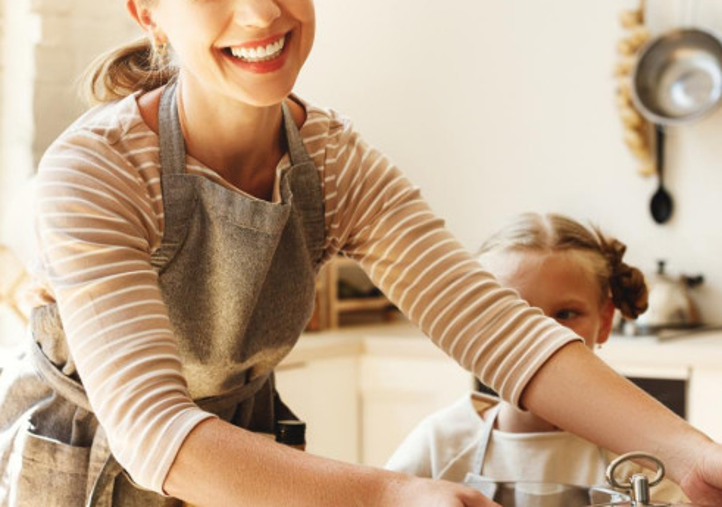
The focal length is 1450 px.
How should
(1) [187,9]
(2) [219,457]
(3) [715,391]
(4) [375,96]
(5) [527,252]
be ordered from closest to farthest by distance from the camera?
(2) [219,457] < (1) [187,9] < (5) [527,252] < (3) [715,391] < (4) [375,96]

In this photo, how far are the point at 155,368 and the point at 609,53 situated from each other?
326 cm

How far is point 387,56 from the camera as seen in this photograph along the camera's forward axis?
4899 mm

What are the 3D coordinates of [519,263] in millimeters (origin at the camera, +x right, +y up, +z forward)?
(245, -16, 2259)

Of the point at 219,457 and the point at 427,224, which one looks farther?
the point at 427,224

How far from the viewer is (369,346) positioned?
427 centimetres

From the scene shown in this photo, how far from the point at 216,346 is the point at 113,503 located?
22 cm

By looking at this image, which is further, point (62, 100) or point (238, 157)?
point (62, 100)

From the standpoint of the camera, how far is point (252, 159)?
179 cm

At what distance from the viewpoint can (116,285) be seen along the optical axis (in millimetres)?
1537

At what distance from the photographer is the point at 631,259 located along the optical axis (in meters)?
4.53

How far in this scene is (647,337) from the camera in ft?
13.0

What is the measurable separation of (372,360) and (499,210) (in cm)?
74

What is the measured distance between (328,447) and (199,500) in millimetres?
2697

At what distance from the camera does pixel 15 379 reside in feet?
6.18

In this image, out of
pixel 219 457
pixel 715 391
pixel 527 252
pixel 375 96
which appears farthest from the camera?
pixel 375 96

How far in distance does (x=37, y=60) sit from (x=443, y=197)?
4.81 feet

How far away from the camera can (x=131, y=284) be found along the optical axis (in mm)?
1544

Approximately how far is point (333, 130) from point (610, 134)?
2.78 meters

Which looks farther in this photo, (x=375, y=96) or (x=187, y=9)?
(x=375, y=96)

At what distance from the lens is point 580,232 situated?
231 cm

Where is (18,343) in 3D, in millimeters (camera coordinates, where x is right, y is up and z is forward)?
(-942, -246, 3959)

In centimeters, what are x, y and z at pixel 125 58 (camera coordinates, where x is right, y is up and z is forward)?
(-31, 26, 191)
